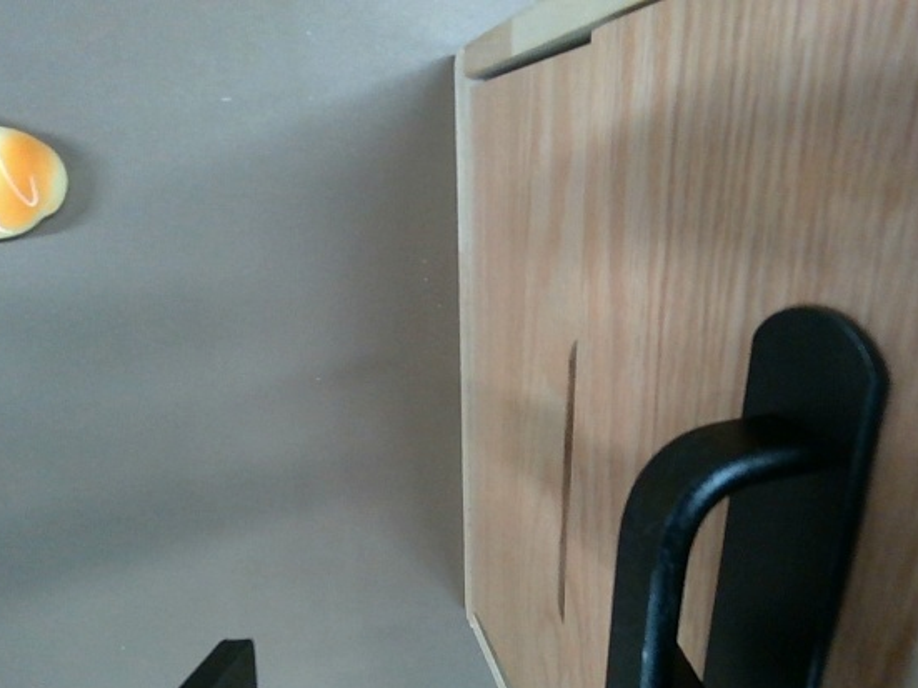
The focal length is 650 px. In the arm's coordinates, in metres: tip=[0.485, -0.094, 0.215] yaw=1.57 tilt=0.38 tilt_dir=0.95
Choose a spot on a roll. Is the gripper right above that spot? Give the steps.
Roll: at (0, 175)
Spot straight below the gripper: (344, 368)
Error right in the image ≈ -0.128 m
Error up in the image ≈ 0.102 m
Image right, in the arm's axes = (cos(yaw), sin(yaw)) = (cos(1.57), sin(1.57)) = (0.001, 1.000)
Image up, in the arm's axes = (-sin(yaw), cos(yaw)) = (-1.000, 0.001)
Move = error right · image right + error up · image up = -0.128 · (0.001, 1.000) + 0.102 · (-1.000, 0.001) = (-0.102, -0.128) m
Target = tip + move = (0.485, -0.094) + (-0.102, -0.128) = (0.383, -0.222) m
Length of the move = √((-0.102)² + (-0.128)²) = 0.164 m
Lined up (within 0.02 m)? 0.164 ≥ 0.02, so no
